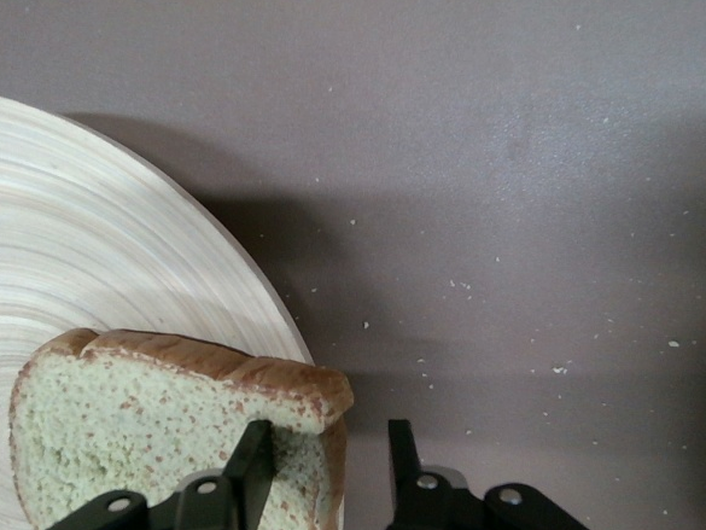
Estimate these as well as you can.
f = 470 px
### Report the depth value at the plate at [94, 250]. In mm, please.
around 176 millimeters

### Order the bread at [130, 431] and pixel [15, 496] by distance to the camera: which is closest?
the bread at [130, 431]

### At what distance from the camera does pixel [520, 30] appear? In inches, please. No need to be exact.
around 7 inches

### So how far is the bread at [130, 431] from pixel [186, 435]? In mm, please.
around 24 millimeters

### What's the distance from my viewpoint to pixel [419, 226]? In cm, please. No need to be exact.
around 19 centimeters

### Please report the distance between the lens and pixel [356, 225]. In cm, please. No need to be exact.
around 19 centimeters

